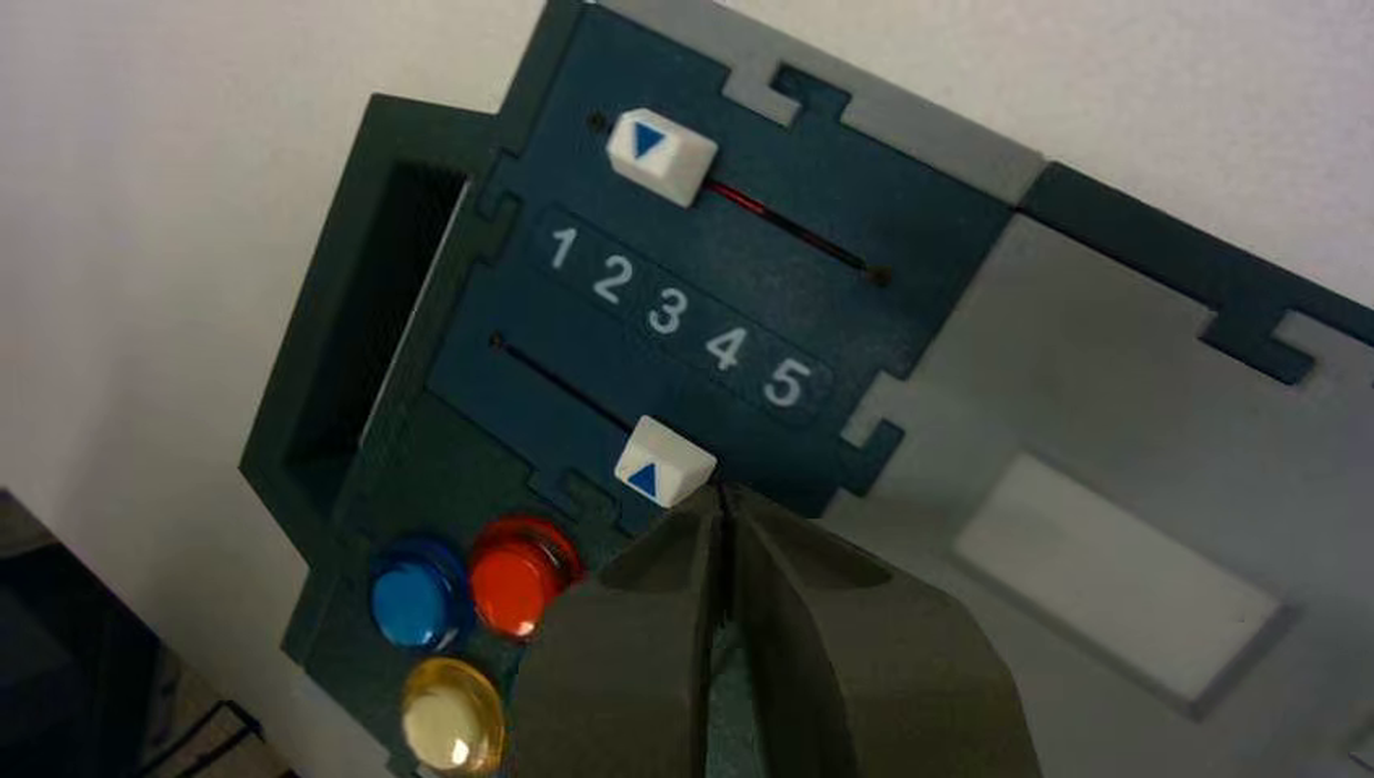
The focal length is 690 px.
(1) Looking at this photo, what's the depth of the top slider at (663, 156)? A rough figure will do. Answer in a sentence.
Solution: The camera sees the top slider at (663, 156) at a depth of 13 cm.
(2) Any idea how far the top slider at (663, 156) is from the bottom slider at (666, 459)? A rough figure will do. Answer in a sentence.
Solution: The vector from the top slider at (663, 156) to the bottom slider at (666, 459) has a length of 6 cm.
(3) I'd like the real length of the top slider at (663, 156), please. A rough figure will do. Answer in a sentence.
Solution: The length of the top slider at (663, 156) is about 2 cm.
(4) What's the depth of the bottom slider at (666, 459) in this frame? A rough figure will do. Answer in a sentence.
Solution: Measured from the camera, the bottom slider at (666, 459) is 14 cm away.
